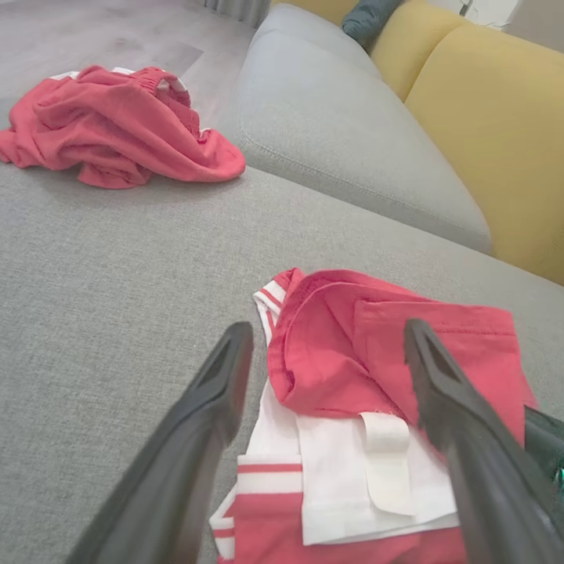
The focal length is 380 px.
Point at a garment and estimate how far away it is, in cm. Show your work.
Location: (111, 120)
Edge pixels: (114, 188), (117, 69)
Size in the image = sqrt((117 - 114)**2 + (188 - 69)**2) = 119 px
Real size ~ 8.9 cm
Depth = focal length * real size / size in the image = 380 * 8.9 / 119 = 28.4 cm
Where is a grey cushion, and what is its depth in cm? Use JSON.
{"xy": [38, 294], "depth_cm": 21.1}
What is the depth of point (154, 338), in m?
0.22
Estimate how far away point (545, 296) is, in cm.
50.4
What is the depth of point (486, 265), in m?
0.50
